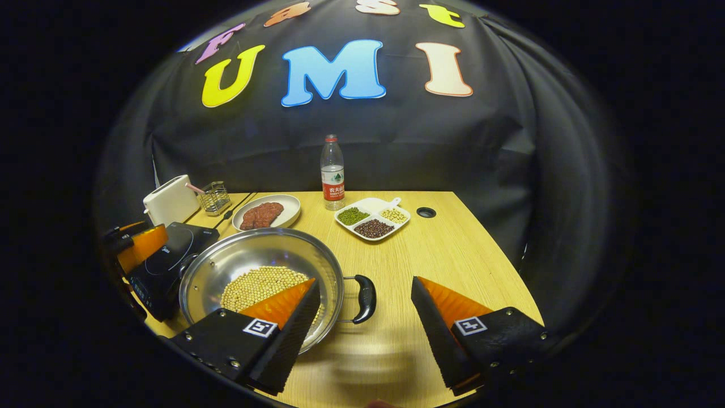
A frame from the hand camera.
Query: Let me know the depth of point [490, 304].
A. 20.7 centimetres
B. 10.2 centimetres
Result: A
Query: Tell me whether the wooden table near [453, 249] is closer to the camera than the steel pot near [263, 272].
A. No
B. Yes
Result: A
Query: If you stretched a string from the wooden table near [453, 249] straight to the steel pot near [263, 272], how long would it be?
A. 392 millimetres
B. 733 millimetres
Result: A
